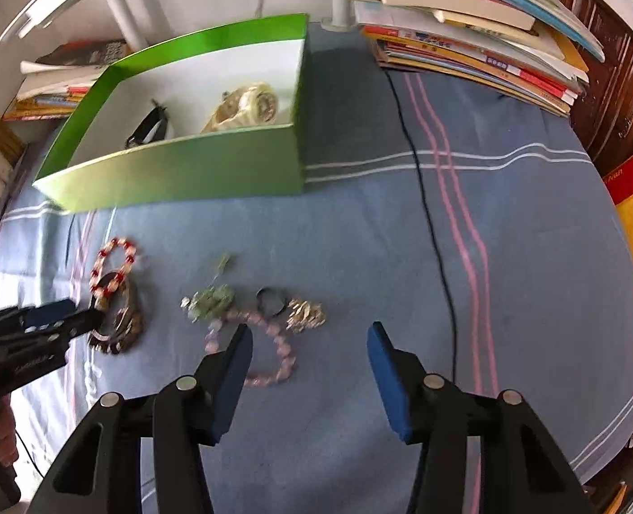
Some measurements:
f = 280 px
Q: Please tell me whether pixel <392, 181> or pixel <403, 419> is farther from the camera.
A: pixel <392, 181>
Q: Work out how far pixel <417, 253> is from pixel <162, 282>.
A: about 19.5 cm
Q: What's nearer the camera in this picture, pixel <417, 253> or pixel <316, 377>?
A: pixel <316, 377>
